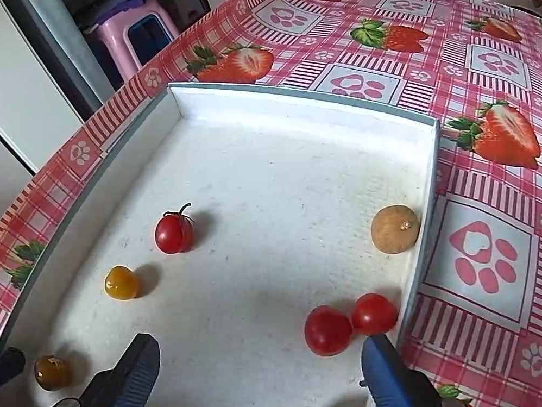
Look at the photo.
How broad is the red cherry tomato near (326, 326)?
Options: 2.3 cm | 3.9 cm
2.3 cm
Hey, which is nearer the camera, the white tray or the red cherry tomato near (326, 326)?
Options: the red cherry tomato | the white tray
the red cherry tomato
